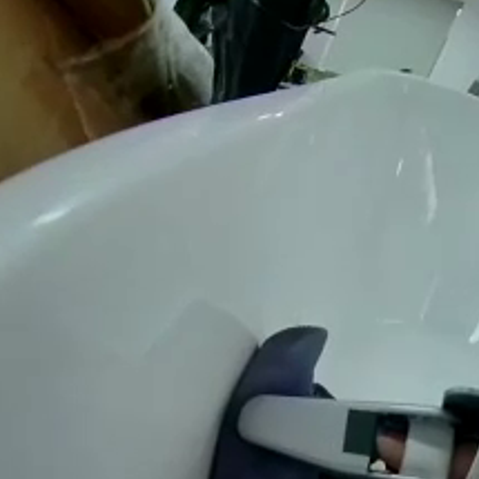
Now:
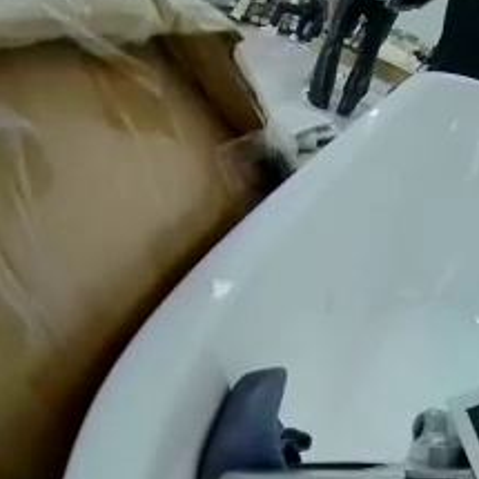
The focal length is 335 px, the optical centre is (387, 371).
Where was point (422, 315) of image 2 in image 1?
[404, 344]
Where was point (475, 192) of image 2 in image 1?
[442, 198]
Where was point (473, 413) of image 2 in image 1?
moved
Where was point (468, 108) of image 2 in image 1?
[422, 105]
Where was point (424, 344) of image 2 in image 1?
[413, 377]
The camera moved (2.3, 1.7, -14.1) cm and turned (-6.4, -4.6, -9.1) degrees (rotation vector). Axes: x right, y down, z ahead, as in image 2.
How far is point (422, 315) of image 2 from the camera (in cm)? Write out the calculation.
Same point in image 1: (404, 344)
Lens distortion: small
Corrected for the turn = (404, 344) rotated by (6.4, 4.6, 9.1) degrees = (439, 311)
Shift in x = 439 - 422 = 17 px
Pixels from centre = 439 - 387 = 52 px
Depth = (focal length · move right - pixels from centre · move ahead) / shift = (335 · 2.3 - 52 · (-14.1)) / 17 = (770.5 - (-733.2)) / 17 = 1503.7 / 17 = 88.5 cm
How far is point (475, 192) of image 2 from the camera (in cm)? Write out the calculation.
Same point in image 1: (442, 198)
Lens distortion: too large to triangulate
Depth by eye ≈ 81.2 cm
